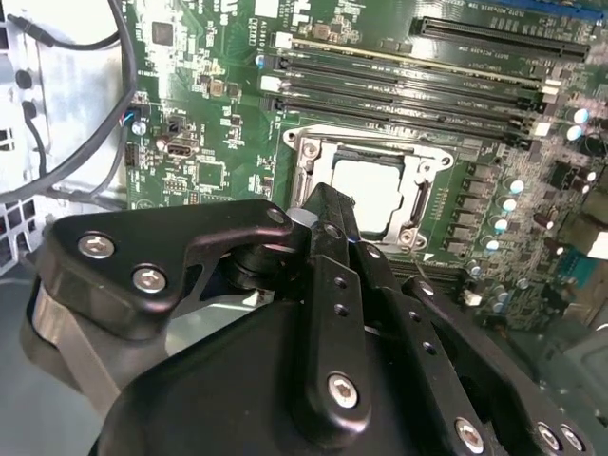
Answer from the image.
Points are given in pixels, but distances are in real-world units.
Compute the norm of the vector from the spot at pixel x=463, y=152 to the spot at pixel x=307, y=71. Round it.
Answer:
Somewhere around 10 centimetres.
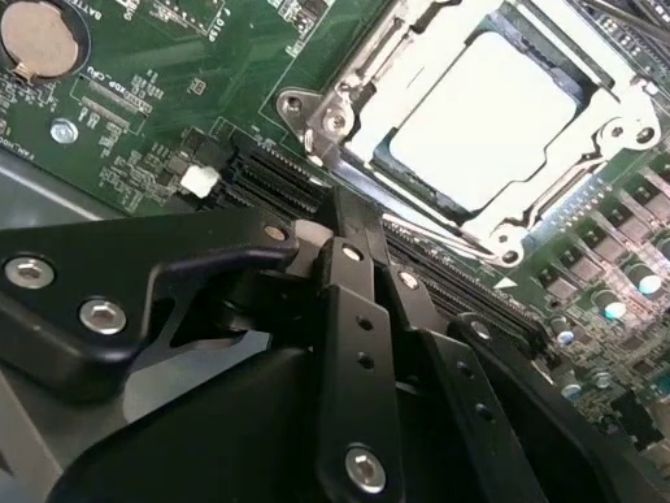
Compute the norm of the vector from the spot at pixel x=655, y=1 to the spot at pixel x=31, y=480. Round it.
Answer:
Somewhere around 18 centimetres.
